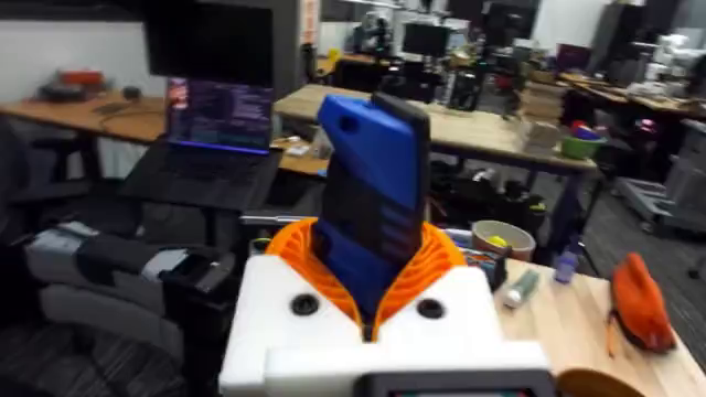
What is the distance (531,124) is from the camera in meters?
2.10

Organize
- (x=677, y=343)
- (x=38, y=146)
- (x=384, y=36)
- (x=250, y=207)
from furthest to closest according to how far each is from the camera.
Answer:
(x=384, y=36) > (x=38, y=146) > (x=250, y=207) > (x=677, y=343)

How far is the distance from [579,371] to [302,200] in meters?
1.21

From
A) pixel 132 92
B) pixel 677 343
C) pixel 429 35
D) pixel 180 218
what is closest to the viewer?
pixel 677 343

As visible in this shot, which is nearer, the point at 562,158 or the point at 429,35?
the point at 562,158

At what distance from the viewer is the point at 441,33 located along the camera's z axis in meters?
4.61

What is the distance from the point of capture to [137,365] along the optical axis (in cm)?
154.8

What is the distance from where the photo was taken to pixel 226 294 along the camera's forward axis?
430 millimetres

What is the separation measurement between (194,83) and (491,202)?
6.392 feet

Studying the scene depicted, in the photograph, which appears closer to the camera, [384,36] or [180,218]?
[180,218]

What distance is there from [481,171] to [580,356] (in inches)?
86.33

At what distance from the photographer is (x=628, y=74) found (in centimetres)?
479.4

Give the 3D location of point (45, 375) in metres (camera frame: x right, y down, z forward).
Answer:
(-1.130, 0.665, 1.460)

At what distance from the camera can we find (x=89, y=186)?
132.1cm

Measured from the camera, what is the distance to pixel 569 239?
227.0 cm

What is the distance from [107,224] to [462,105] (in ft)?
7.45

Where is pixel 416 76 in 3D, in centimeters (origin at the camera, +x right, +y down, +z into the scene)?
(60.1, -119.2, 415.2)

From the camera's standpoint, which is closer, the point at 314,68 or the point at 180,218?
the point at 180,218

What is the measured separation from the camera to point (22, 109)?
1.65 m

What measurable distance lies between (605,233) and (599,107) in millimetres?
1920

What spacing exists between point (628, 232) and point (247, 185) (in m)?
3.13

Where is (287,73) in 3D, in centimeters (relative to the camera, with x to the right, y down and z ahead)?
(-49.1, -82.9, 280.7)

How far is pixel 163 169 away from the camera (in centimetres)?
108.3
